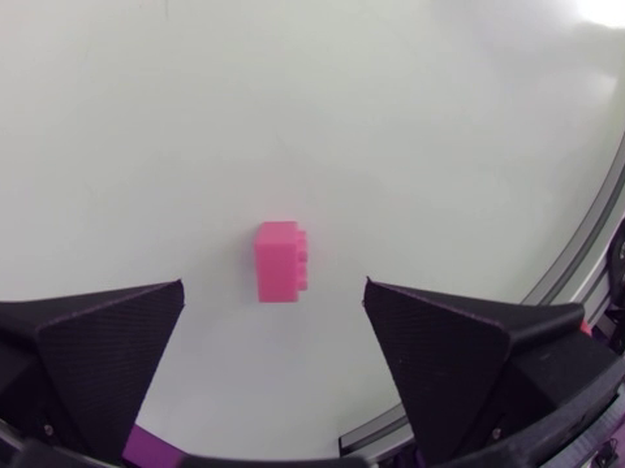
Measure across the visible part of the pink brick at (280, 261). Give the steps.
Real span ≈ 2.5 cm
Endpoints: (254, 261), (306, 261)
Span in the image = 306 - 254 = 52 px
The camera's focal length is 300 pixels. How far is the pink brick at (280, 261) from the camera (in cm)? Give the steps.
Distance = focal length · real span / span in the image = 300 · 2.5 / 52 = 14.4 cm
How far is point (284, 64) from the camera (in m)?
0.137
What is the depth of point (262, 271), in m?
0.134
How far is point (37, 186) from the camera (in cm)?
16.9
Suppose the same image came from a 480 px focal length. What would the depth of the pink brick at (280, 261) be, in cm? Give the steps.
Distance = focal length · real span / span in the image = 480 · 2.5 / 52 = 23.1 cm
